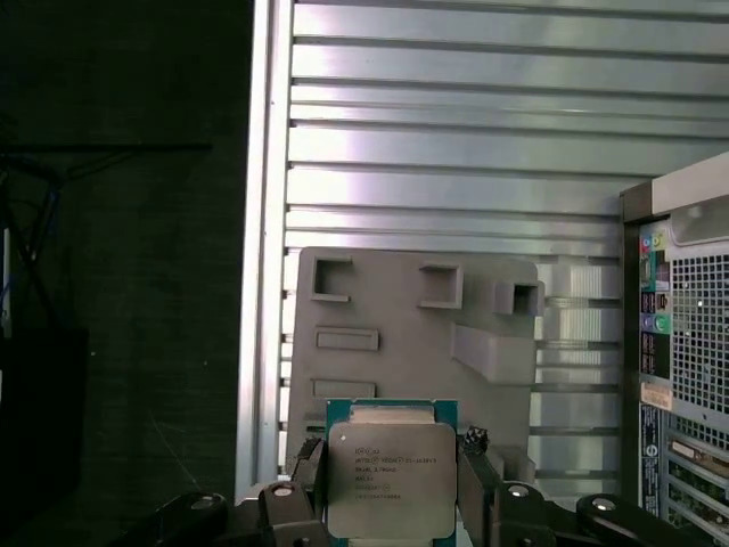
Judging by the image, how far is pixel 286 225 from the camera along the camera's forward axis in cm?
41.8

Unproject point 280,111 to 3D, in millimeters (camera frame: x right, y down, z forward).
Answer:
(-76, -157, 418)

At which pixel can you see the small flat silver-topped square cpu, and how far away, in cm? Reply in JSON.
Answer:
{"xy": [392, 486], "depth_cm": 14.9}

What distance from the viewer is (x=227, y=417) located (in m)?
1.23

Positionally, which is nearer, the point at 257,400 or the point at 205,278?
the point at 257,400

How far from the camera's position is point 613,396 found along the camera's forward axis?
0.42 metres

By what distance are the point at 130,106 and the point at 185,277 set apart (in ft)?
1.67

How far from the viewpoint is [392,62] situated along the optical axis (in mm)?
423

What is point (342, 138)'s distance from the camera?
1.380ft

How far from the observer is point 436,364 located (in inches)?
16.05

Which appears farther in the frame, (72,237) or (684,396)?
(72,237)

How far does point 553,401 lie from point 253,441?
27.8 centimetres

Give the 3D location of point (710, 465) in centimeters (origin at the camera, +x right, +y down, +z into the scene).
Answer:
(26.5, 14.2, 34.0)

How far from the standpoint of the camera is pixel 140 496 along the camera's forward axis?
47.90 inches

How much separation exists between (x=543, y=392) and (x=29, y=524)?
1.46 m

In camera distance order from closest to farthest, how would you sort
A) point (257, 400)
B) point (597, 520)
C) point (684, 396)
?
point (597, 520), point (684, 396), point (257, 400)

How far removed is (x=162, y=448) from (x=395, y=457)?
1.27 meters

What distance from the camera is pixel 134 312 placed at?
1.24 meters
